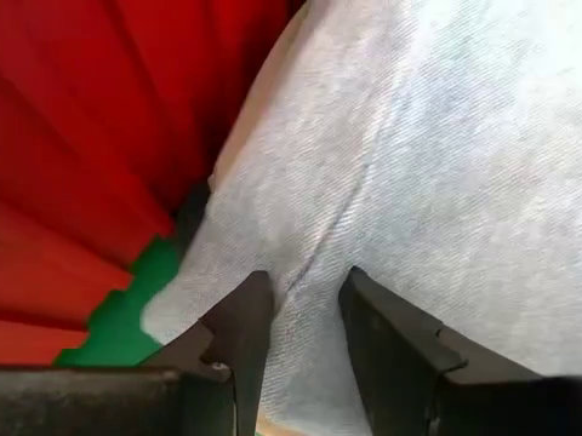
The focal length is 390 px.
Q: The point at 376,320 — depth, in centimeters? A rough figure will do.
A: approx. 8 centimeters
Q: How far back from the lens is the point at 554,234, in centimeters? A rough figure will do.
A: approx. 12 centimeters
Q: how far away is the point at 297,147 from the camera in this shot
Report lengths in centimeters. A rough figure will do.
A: approx. 11 centimeters
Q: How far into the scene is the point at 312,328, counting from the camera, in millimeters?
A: approx. 104 millimeters
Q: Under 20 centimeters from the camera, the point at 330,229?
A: yes
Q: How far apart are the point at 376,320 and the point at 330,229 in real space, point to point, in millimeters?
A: approx. 30 millimeters
